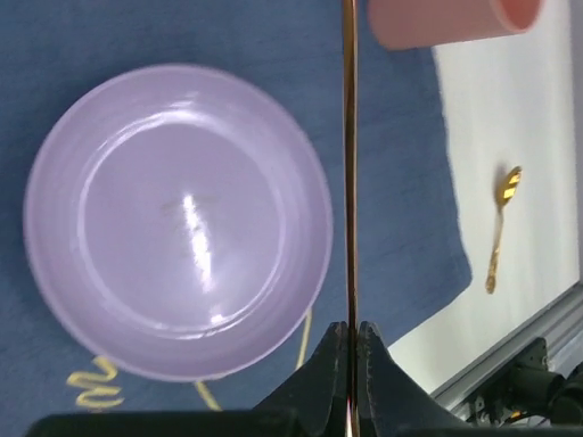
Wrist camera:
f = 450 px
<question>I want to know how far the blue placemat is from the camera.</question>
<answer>Approximately 0.241 meters.</answer>
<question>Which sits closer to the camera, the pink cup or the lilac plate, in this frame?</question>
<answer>The lilac plate.</answer>
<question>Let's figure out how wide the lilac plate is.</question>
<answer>Approximately 0.197 meters.</answer>
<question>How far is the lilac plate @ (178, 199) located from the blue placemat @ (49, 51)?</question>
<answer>Approximately 0.103 meters.</answer>
